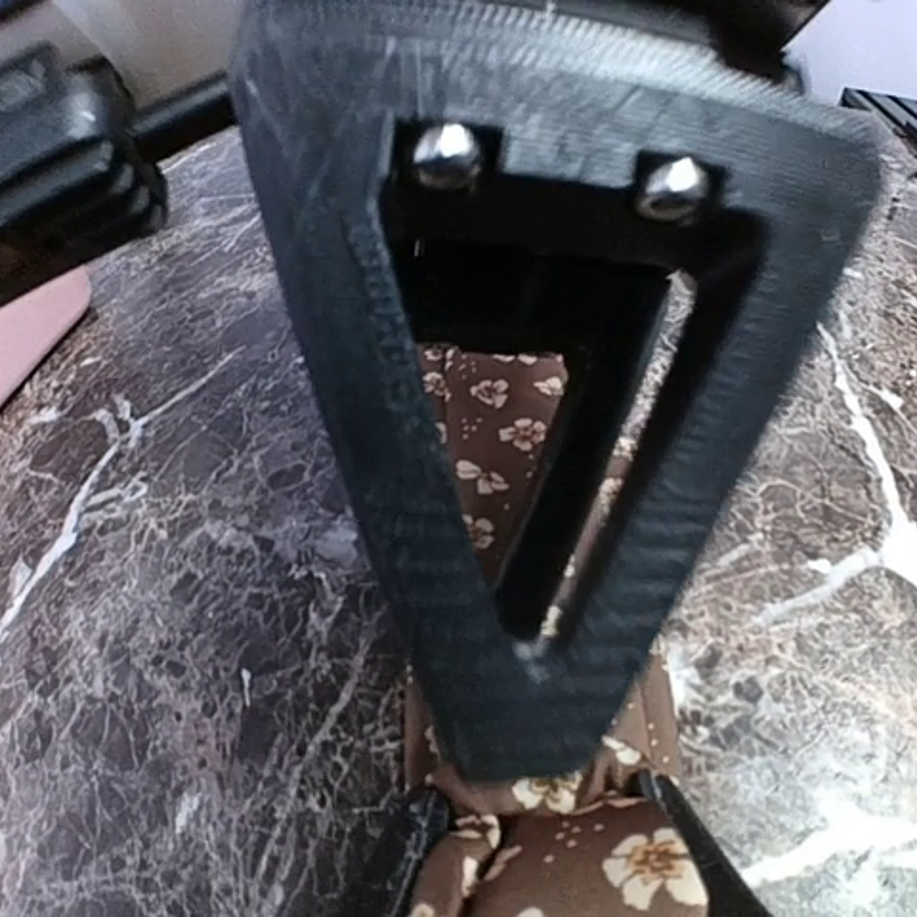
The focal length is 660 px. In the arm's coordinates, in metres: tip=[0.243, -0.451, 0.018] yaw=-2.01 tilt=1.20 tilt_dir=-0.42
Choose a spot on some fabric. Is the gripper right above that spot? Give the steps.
Fabric: at (631, 870)
Spot straight below the gripper: (544, 809)
Gap right in the picture ≈ 0.011 m
Gap up in the picture ≈ -0.014 m
Picture right, in the arm's axes = (cos(yaw), sin(yaw)) = (cos(-2.01), sin(-2.01)) = (-0.425, -0.905)
Picture up, in the arm's axes = (-sin(yaw), cos(yaw)) = (0.905, -0.425)
Move = gap right × picture right + gap up × picture up = 0.011 × (-0.425, -0.905) + (-0.014) × (0.905, -0.425) = (-0.017, -0.004) m
Goal = tip + move = (0.243, -0.451) + (-0.017, -0.004) = (0.226, -0.455) m
Distance to move = √((-0.017)² + (-0.004)²) = 0.017 m
Lined up (within 0.02 m)? 0.017 < 0.02, so yes
